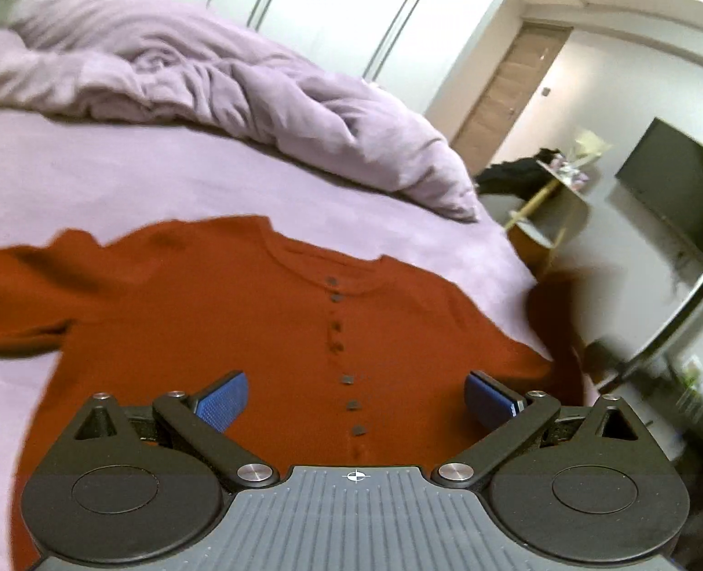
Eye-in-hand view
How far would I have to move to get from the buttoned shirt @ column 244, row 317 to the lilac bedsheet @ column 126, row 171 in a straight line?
31.3 cm
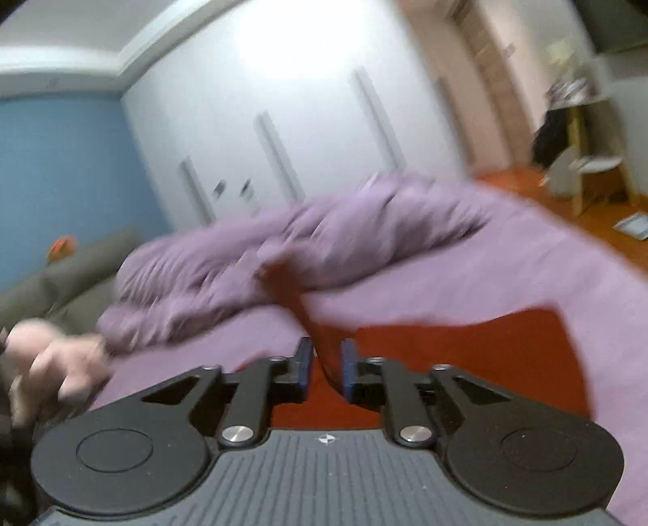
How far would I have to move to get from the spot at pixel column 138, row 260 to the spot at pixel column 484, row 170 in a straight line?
377.9 cm
